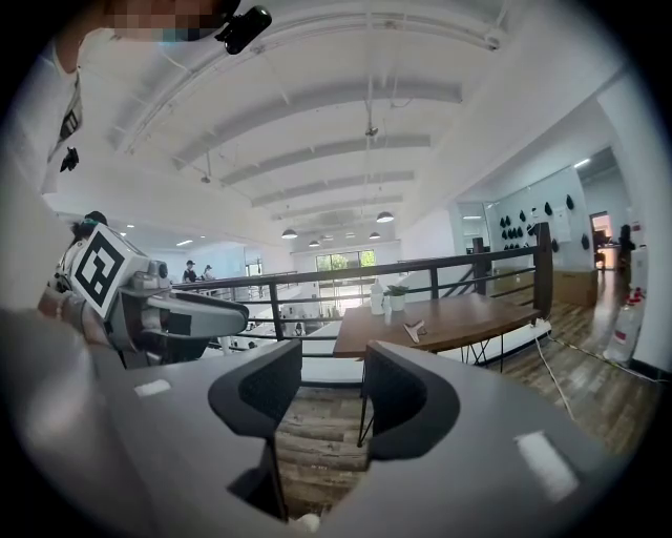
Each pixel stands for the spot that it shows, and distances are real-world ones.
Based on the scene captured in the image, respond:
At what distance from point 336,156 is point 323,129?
2.697 ft

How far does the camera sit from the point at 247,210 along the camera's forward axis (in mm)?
4972

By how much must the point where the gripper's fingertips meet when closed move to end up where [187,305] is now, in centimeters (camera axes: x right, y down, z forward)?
(-12.7, -1.7, 0.7)

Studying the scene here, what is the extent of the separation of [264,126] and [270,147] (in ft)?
2.117

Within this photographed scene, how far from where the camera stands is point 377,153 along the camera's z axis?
129.68 inches

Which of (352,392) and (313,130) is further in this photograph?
(313,130)

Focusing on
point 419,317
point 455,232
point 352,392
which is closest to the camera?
point 419,317

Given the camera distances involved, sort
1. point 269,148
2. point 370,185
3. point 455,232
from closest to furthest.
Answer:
1. point 269,148
2. point 455,232
3. point 370,185

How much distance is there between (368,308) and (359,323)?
0.850 ft

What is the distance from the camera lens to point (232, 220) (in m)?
4.496

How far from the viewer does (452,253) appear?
3.288 meters

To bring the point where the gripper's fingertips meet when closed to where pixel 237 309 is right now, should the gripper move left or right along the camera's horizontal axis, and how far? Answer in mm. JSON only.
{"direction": "left", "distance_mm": 96}

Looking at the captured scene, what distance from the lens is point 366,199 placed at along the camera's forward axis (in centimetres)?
536.9

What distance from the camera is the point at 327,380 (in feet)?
4.040

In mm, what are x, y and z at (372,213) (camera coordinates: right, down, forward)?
(1490, -1968, 5797)

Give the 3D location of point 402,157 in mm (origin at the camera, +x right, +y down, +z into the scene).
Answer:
(1762, -2745, 3383)

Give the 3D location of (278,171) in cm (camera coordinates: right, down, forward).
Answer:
(-140.6, -243.3, 366.8)

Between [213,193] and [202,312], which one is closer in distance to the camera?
[202,312]

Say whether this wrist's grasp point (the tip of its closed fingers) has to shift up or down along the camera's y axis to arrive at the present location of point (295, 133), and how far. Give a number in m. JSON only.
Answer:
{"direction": "up", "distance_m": 2.644}

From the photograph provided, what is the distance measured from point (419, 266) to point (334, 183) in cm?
421.1

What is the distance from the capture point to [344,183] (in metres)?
4.461

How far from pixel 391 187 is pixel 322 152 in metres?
2.593

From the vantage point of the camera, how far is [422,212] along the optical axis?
421.0cm

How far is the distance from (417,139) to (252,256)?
19.727ft

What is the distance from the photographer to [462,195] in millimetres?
2494

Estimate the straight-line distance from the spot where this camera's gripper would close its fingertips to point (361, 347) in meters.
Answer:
0.537

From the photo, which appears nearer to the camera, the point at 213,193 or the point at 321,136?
the point at 321,136
